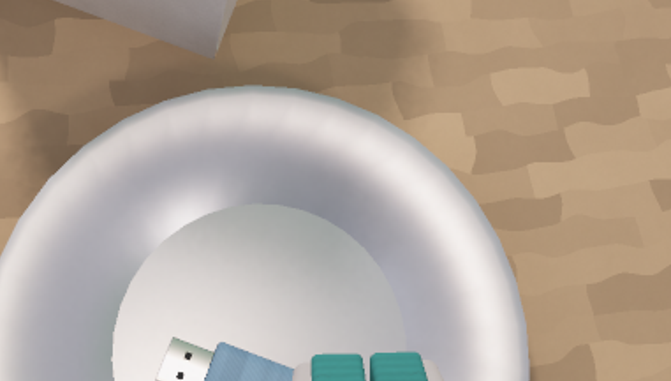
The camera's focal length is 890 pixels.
Query: How far is the plate at pixel (247,268) from the spot at (300,186) in inches?
Result: 1.1
Query: From the spot at (302,97), how far is the spot at (310,99) in inches?
Result: 0.1
Query: Tell me the distance between the spot at (342,179) and the spot at (520,37). [inches]
Result: 3.3
